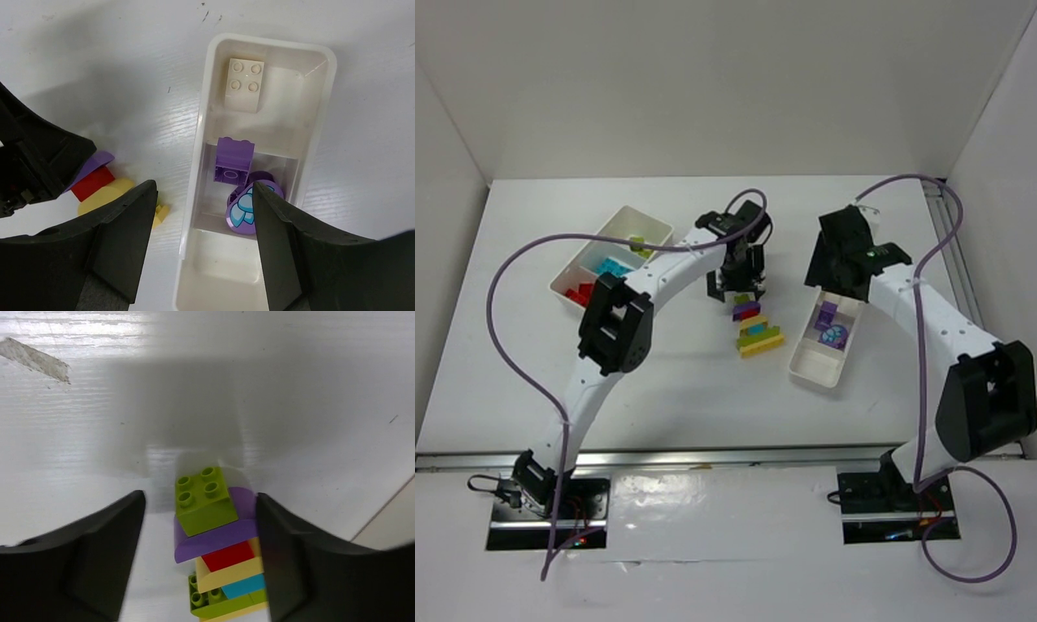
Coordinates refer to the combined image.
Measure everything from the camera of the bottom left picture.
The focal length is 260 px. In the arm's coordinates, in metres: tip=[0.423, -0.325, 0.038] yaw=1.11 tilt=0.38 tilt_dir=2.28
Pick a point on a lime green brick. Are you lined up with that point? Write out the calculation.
Lime green brick: at (202, 498)
Going straight down, the gripper lands at: (197, 497)
Error right in the image ≈ 0.002 m
Error up in the image ≈ 0.007 m
Image right, in the arm's axes = (cos(yaw), sin(yaw)) = (cos(1.11), sin(1.11)) = (0.445, 0.896)
Image up, in the arm's axes = (-sin(yaw), cos(yaw)) = (-0.896, 0.445)
Move = error right × image right + error up × image up = 0.002 × (0.445, 0.896) + 0.007 × (-0.896, 0.445) = (-0.005, 0.005) m
Goal = tip + move = (0.423, -0.325) + (-0.005, 0.005) = (0.418, -0.320) m
Distance to move = √((-0.005)² + 0.005²) = 0.007 m
Lined up (within 0.02 m)? 0.007 < 0.02, so yes
